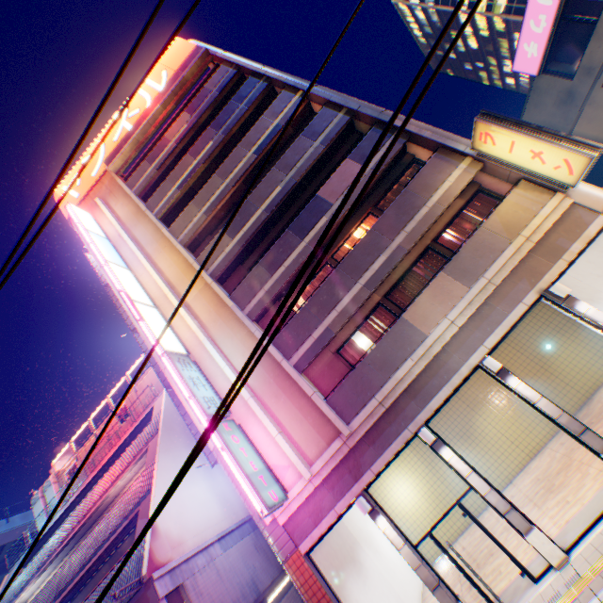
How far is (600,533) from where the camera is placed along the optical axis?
7.14 m

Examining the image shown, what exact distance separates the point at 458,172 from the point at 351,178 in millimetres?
4037

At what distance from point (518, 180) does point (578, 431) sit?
25.9 ft

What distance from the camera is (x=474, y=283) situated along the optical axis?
32.1 feet

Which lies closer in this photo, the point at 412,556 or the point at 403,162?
the point at 412,556

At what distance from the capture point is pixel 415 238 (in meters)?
10.9

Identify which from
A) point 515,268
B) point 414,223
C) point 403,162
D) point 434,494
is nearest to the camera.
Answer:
point 515,268

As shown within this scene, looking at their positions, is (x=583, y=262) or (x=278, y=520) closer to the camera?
(x=278, y=520)

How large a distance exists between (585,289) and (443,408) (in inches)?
320

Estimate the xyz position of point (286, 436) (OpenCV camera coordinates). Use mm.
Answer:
(-528, 4891, 10906)

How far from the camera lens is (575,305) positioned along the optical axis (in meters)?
8.76

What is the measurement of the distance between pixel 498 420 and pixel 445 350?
817cm

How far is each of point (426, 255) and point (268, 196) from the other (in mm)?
7620

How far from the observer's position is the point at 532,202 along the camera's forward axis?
9.76 metres

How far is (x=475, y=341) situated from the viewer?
946 centimetres

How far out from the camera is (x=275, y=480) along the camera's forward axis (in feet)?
33.6

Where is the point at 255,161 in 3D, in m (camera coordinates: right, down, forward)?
(-2.36, -7.21, 15.55)

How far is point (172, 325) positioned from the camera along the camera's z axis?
1465 centimetres

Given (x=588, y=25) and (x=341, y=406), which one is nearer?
(x=341, y=406)

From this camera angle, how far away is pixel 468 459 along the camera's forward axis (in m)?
14.7

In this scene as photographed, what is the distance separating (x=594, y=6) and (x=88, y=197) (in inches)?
1187

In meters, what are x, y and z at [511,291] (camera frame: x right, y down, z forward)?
(6.58, -0.31, 9.47)

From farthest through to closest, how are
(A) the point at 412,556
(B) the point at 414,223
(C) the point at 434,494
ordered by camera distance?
(C) the point at 434,494 > (B) the point at 414,223 > (A) the point at 412,556
